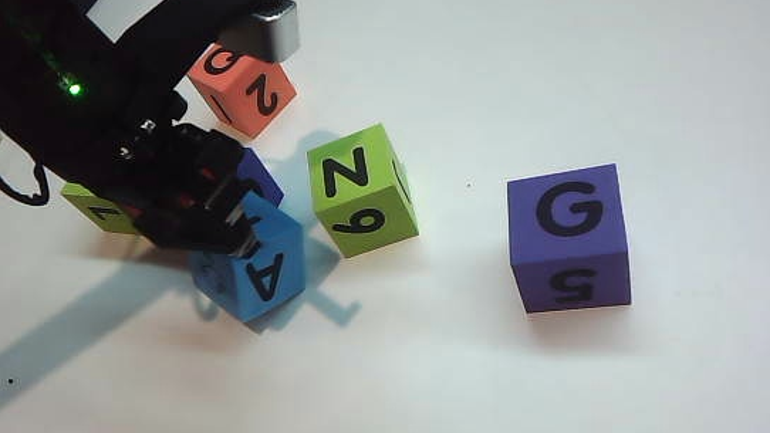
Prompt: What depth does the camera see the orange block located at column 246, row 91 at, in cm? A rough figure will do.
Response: Depth: 48 cm.

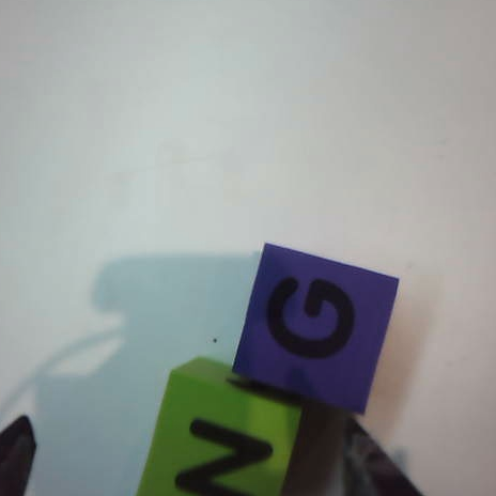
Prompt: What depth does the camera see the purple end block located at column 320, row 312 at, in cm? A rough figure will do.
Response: Depth: 17 cm.

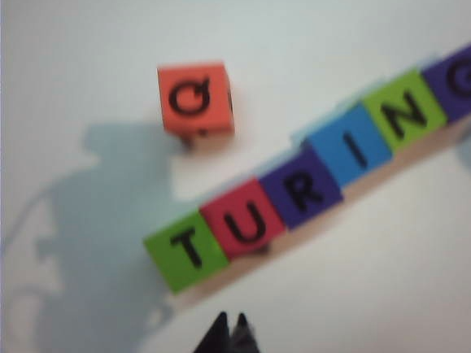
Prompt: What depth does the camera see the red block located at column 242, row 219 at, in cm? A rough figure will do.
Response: Depth: 28 cm.

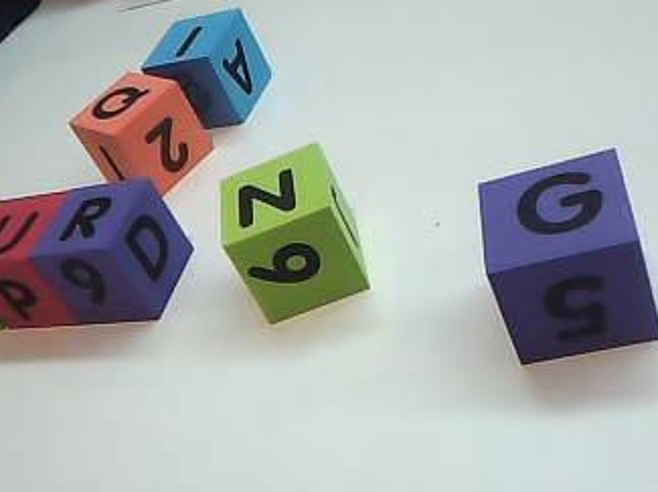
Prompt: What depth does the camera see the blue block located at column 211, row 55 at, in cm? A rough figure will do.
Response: Depth: 53 cm.

